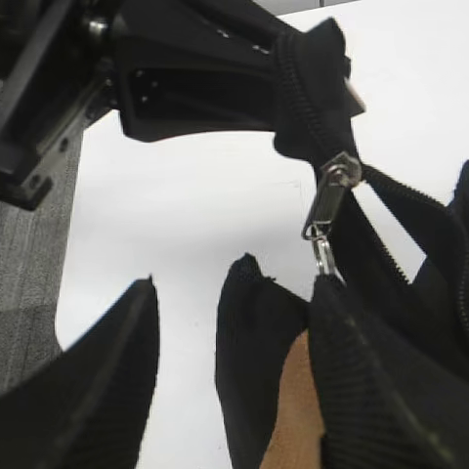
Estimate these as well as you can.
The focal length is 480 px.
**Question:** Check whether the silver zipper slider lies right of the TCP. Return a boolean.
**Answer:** True

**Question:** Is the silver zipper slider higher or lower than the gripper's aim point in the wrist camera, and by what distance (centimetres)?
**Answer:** Up 3.5 cm.

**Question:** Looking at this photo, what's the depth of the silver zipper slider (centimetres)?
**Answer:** 11.7 cm.

